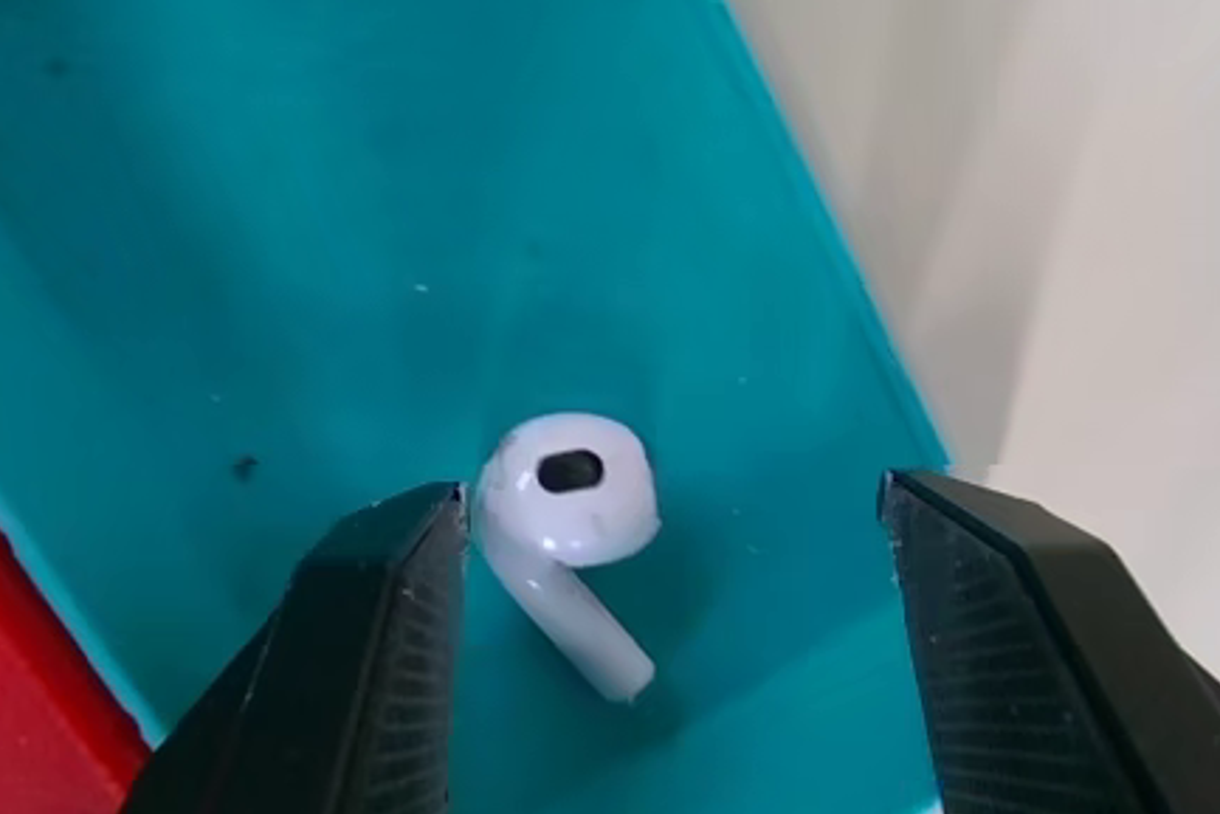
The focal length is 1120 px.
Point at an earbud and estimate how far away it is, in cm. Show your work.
Location: (564, 536)
Edges: (561, 652), (570, 413)
Apparent size = √((570 − 561)² + (652 − 413)²) = 239 px
Real size ≈ 2.4 cm
Depth = focal length × real size ÷ apparent size = 1120 × 2.4 ÷ 239 = 11.2 cm
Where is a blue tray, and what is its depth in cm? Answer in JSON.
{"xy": [294, 167], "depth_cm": 10.6}
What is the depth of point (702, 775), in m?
0.11
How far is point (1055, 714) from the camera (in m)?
0.07
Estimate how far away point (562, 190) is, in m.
0.11
